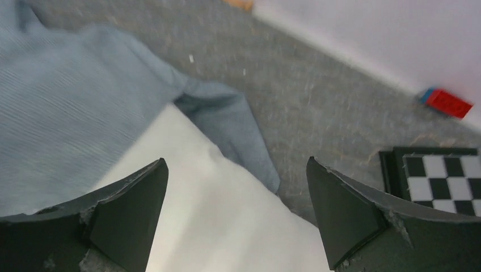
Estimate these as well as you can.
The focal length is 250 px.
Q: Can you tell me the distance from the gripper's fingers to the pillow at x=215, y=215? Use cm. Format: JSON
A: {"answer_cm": 7.6}
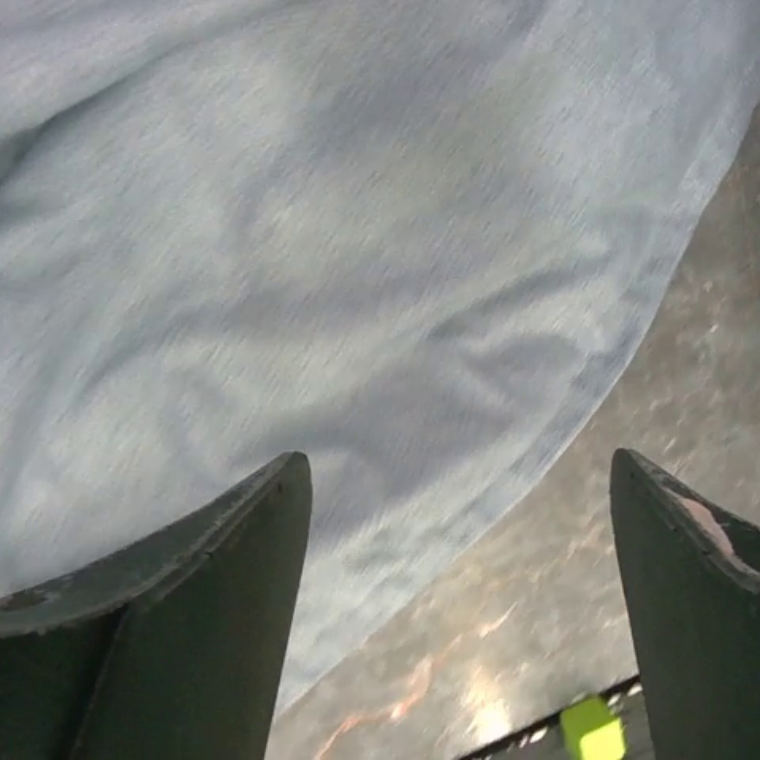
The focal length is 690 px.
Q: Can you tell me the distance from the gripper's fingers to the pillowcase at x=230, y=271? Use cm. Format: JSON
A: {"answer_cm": 18.3}
